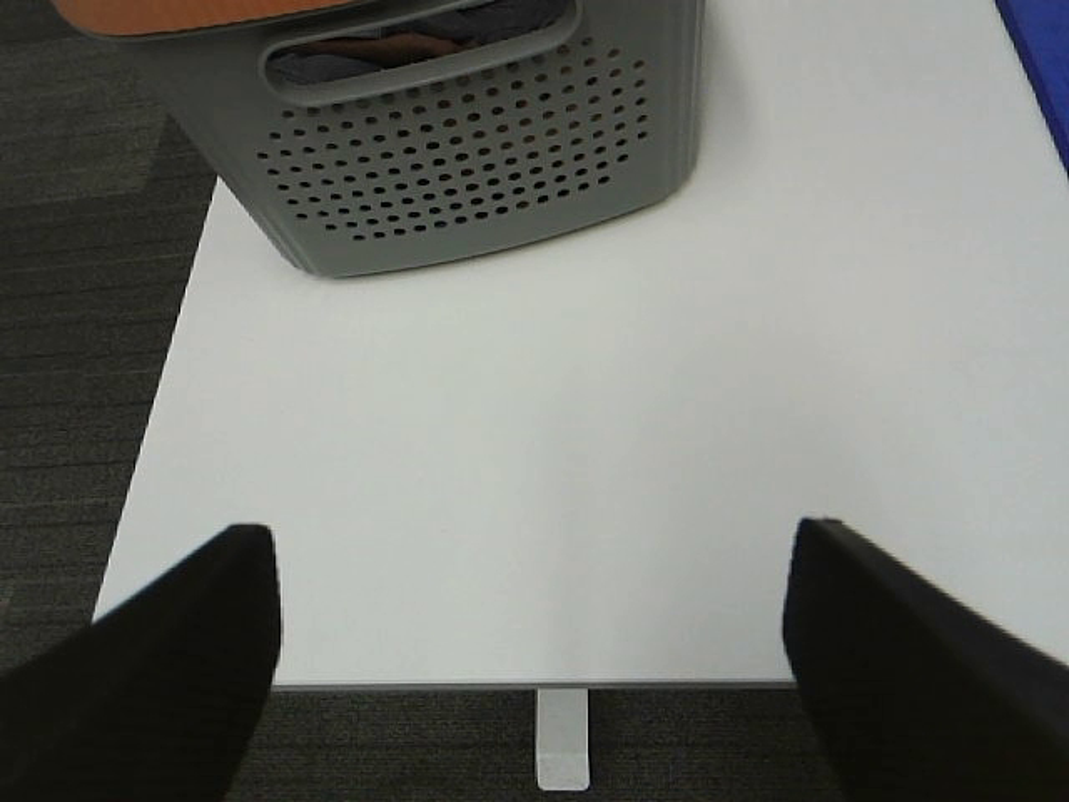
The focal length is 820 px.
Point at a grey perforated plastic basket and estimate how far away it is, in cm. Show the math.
Location: (540, 134)
Opposite edges: (211, 162), (698, 85)
Apparent span = √((698 − 211)² + (162 − 85)²) = 493 px
Actual span ≈ 21.9 cm
Depth = focal length × actual span ÷ apparent span = 820 × 21.9 ÷ 493 = 36.4 cm
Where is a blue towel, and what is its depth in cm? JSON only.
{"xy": [1038, 29], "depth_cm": 44.9}
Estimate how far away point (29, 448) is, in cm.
127.1
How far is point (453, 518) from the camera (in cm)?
36.4
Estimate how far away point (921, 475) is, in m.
0.338
